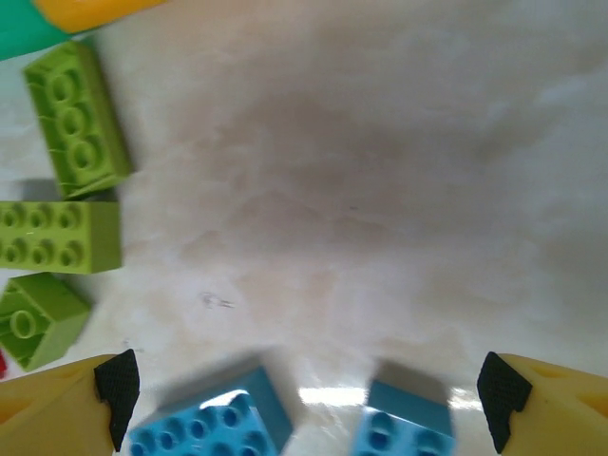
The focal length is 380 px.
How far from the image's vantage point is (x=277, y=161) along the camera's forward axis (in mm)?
152

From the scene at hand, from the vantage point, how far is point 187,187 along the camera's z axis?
16.4 centimetres

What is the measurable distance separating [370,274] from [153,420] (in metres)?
0.114

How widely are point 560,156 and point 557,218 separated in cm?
2.1

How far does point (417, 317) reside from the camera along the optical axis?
141 millimetres

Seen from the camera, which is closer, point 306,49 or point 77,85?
point 306,49

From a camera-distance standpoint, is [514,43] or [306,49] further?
[306,49]

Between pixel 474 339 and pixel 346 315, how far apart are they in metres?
0.048

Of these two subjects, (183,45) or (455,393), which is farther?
(183,45)

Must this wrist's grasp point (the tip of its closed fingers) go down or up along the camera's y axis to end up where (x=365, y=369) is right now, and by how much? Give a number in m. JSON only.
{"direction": "down", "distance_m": 0.019}

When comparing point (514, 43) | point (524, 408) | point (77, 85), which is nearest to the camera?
point (524, 408)

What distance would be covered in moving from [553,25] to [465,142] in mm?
45

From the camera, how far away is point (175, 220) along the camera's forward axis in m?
0.167

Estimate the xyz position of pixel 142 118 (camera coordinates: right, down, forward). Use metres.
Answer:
(-0.073, -0.052, 0.168)

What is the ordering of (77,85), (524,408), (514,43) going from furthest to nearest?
1. (77,85)
2. (514,43)
3. (524,408)

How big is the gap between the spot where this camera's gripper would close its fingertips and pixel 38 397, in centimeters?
5.6

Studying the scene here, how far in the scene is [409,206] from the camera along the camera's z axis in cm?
13.8

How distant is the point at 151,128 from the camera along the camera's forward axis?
16.7 cm

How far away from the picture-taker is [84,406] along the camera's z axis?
0.242ft

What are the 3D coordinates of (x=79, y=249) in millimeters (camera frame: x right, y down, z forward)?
(-97, 7, 159)

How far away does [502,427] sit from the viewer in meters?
0.084

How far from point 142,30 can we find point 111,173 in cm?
6.6

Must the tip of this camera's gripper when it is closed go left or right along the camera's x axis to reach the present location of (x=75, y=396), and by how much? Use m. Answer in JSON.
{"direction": "left", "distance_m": 0.045}

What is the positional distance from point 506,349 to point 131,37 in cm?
20.2

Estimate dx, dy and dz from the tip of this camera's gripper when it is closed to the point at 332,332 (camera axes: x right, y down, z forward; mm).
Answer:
(11, 5, 57)

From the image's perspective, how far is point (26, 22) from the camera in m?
0.136

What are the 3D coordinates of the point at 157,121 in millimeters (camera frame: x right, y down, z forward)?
(-66, -50, 166)
